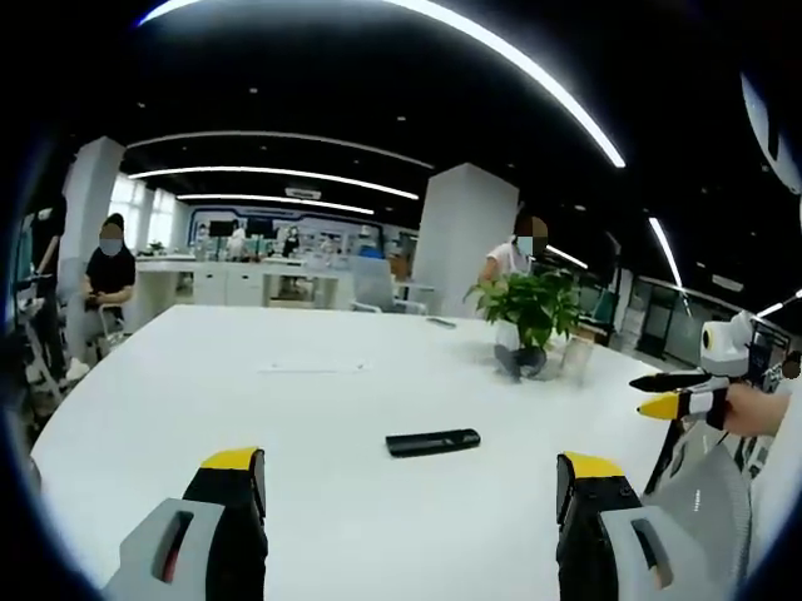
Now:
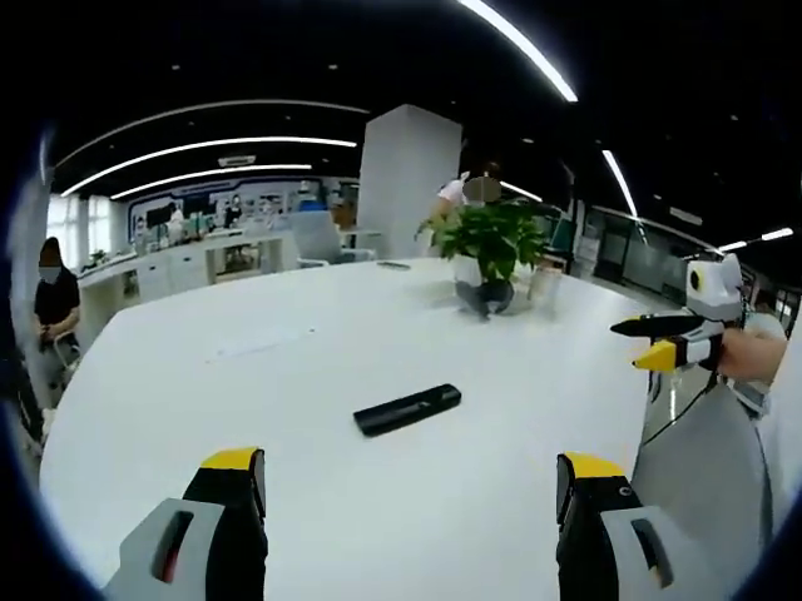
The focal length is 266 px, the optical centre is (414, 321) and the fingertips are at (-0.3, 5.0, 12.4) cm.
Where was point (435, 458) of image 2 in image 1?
[449, 485]
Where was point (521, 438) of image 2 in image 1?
[529, 481]
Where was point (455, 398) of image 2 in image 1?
[475, 442]
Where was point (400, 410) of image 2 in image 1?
[427, 442]
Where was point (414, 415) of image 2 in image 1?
[438, 448]
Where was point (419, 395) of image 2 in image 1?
[444, 433]
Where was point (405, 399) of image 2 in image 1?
[432, 434]
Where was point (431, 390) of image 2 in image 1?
[456, 431]
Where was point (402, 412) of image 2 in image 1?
[429, 444]
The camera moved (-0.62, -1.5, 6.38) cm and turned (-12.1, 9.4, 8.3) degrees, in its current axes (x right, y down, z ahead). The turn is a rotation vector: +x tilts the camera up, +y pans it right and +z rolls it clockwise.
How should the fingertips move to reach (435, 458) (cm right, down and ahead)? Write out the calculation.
Same point in image 1: (449, 485)
Lens distortion: too large to triangulate
Estimated depth ≈ 26.9 cm
Right of the camera ≈ 2.3 cm
Down from the camera ≈ 15.4 cm
From the fingertips = (right, down, depth) - fingertips = (2.3, 15.4, 26.9) - (-0.3, 5.0, 12.4) = (2.6, 10.4, 14.5) cm
Would the fingertips close on that exact spot? no
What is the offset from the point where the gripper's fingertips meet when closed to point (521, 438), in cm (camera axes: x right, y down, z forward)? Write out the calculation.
Same point in image 1: (529, 481)
Lens distortion: too large to triangulate
Estimated depth ≈ 29.9 cm
Right of the camera ≈ 13.9 cm
Down from the camera ≈ 15.1 cm
From the fingertips = (right, down, depth) - fingertips = (13.9, 15.1, 29.9) - (-0.3, 5.0, 12.4) = (14.2, 10.1, 17.5) cm
Would the fingertips close on that exact spot? no
